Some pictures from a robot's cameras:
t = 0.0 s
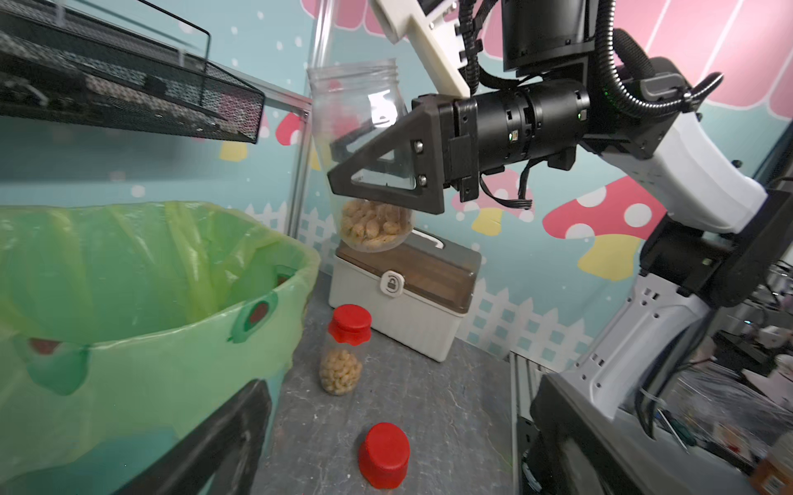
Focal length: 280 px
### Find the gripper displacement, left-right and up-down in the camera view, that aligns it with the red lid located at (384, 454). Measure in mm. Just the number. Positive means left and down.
[21, 319]

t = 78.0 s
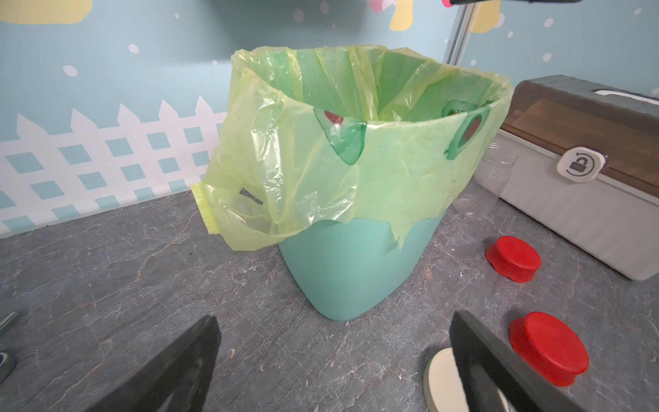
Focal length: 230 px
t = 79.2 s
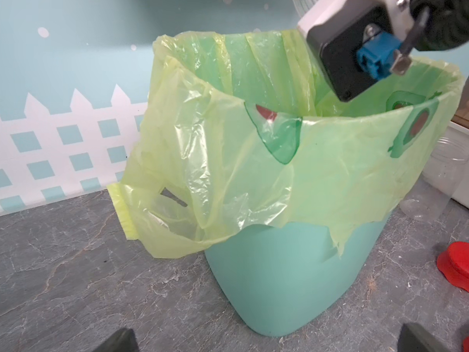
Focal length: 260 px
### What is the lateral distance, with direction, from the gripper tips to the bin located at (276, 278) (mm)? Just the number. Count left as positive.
-9

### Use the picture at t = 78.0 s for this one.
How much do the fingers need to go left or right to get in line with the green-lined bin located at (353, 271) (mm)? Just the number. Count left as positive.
-19

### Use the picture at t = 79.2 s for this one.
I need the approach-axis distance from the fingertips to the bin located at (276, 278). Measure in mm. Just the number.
100

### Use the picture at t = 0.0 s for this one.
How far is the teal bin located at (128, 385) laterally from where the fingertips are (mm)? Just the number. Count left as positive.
151

